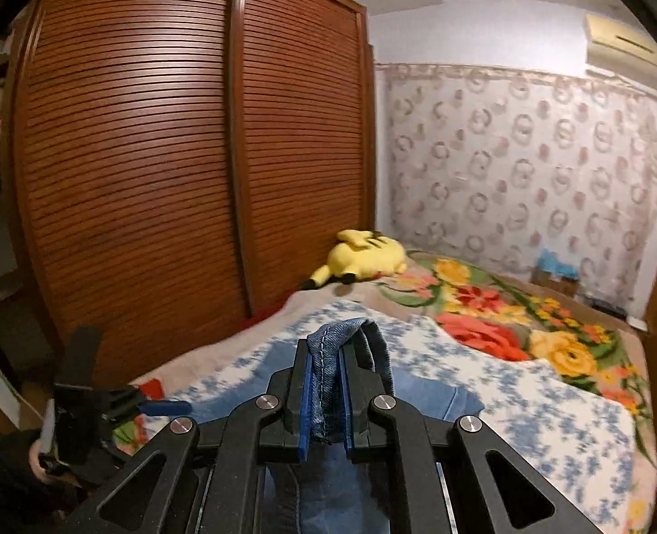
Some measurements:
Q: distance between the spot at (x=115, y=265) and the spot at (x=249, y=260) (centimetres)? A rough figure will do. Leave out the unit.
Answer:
45
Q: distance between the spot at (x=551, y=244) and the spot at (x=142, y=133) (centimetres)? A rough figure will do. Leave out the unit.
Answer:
216
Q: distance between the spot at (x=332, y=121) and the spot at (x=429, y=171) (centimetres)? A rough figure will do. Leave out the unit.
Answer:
115
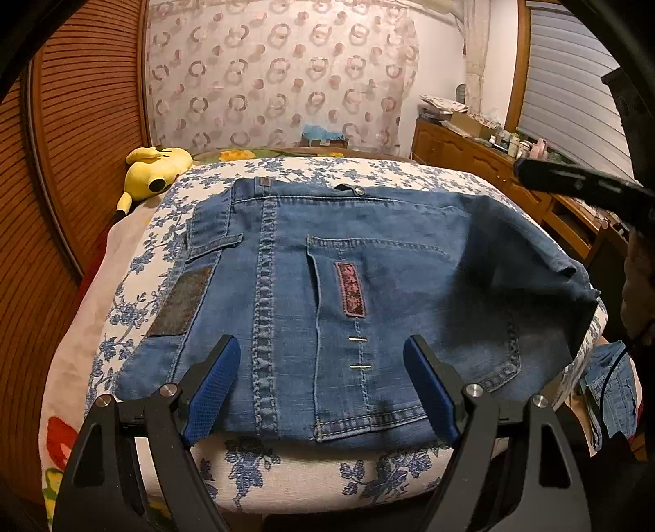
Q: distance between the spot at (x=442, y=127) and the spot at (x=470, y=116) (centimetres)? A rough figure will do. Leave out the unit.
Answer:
26
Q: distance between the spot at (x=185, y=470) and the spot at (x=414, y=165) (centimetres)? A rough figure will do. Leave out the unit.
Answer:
53
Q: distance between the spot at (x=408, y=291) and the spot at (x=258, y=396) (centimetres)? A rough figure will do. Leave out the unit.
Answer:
12
